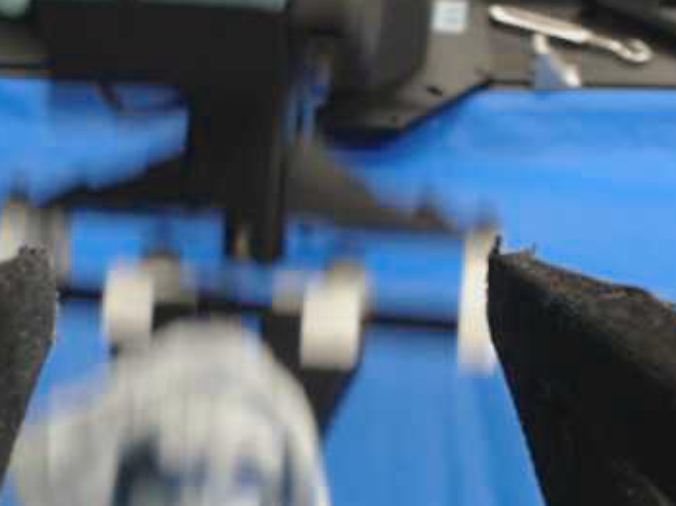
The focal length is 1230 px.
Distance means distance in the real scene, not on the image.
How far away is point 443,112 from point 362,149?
0.204 ft

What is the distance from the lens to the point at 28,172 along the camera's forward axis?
682mm

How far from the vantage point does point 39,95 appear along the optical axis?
0.745m

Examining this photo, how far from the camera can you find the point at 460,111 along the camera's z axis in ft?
2.440

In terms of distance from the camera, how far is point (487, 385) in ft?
1.868

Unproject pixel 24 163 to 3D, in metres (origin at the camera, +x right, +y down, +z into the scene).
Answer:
(-0.178, -0.051, 0.689)

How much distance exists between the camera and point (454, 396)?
0.563 metres

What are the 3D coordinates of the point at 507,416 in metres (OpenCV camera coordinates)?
(0.075, 0.073, 0.557)

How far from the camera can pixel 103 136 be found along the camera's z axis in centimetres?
71.4

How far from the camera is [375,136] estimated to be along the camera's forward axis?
0.712 metres

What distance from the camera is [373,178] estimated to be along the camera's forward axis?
690 millimetres

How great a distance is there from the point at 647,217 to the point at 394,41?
0.580 ft

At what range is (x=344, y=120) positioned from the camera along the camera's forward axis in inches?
27.88

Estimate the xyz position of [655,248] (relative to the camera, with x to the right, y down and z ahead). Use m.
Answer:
(0.165, -0.003, 0.653)
